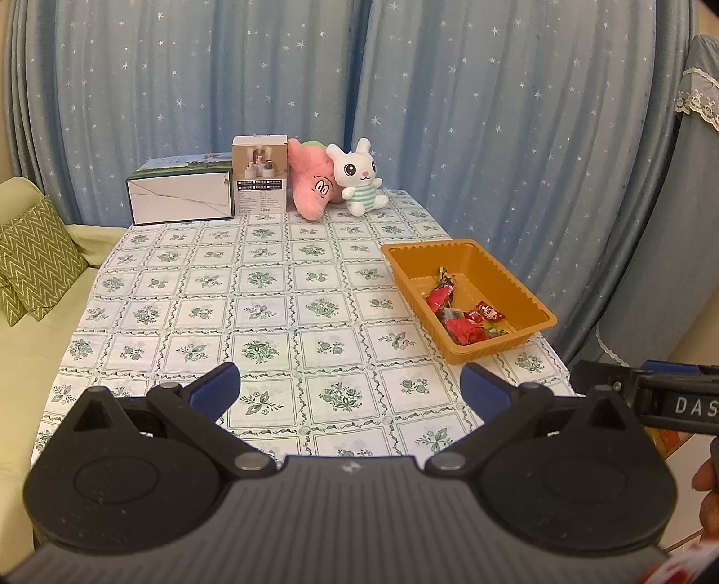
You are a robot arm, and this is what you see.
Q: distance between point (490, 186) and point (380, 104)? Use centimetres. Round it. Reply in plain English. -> The actual distance between point (490, 186) and point (380, 104) is close to 46 centimetres.
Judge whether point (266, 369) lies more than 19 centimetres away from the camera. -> yes
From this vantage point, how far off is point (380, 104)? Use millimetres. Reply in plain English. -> From where the picture was taken, point (380, 104) is about 875 millimetres away.
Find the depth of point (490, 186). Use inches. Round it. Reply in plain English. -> The camera is separated from point (490, 186) by 41 inches.
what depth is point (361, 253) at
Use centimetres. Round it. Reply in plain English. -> In camera coordinates, point (361, 253) has a depth of 70 centimetres.
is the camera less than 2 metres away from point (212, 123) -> yes
